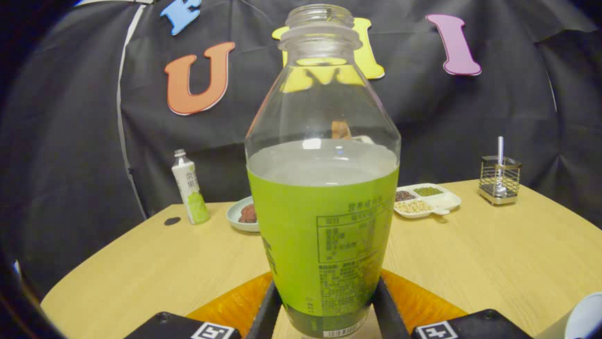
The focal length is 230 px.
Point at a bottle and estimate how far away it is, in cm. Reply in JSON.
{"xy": [323, 173], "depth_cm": 7.5}
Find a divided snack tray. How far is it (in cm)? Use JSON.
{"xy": [441, 201], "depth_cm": 44.2}
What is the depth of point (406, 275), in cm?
26.2
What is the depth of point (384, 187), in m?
0.084
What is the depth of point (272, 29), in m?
0.581
